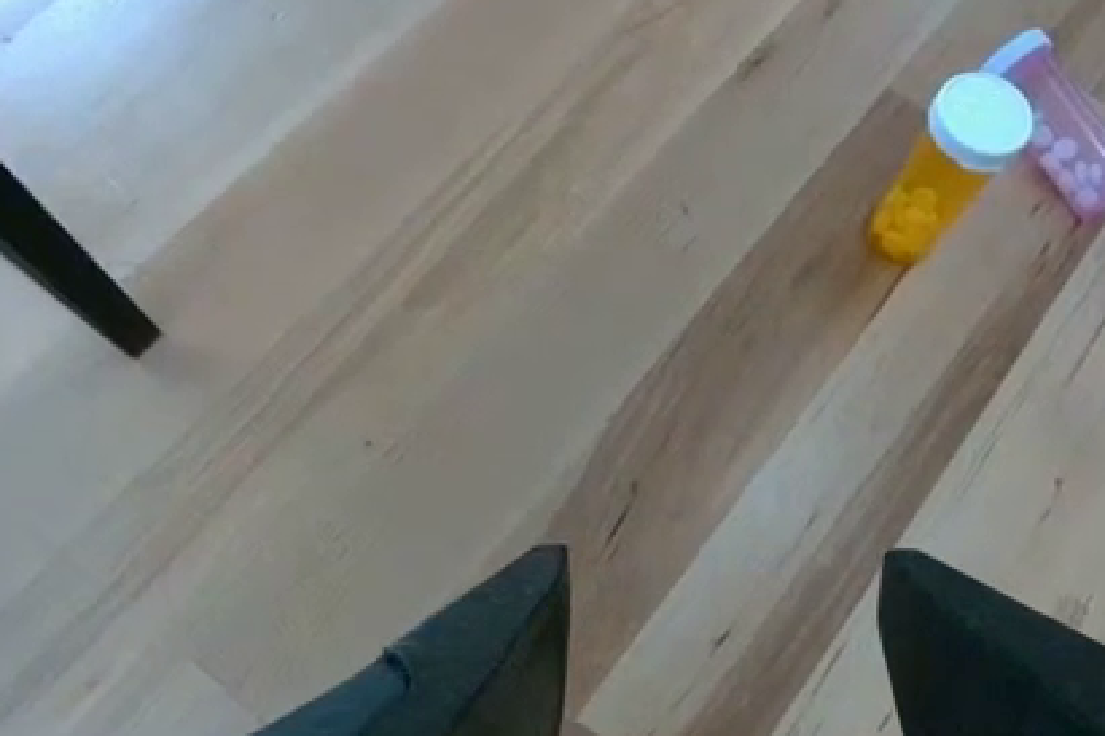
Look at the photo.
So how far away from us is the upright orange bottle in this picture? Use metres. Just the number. 0.241
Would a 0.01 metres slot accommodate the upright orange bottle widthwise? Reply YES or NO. NO.
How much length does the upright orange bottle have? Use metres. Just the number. 0.064
